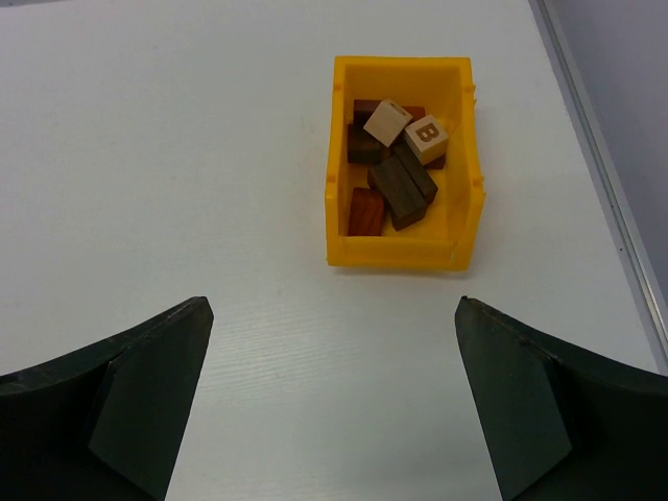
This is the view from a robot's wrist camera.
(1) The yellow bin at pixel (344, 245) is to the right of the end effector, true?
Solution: yes
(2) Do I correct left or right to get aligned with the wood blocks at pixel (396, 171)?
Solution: Right.
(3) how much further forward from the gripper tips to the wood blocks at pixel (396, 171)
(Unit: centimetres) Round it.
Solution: 21 cm or so.
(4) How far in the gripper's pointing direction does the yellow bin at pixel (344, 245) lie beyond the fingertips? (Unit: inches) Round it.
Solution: 6 in in the pointing direction.
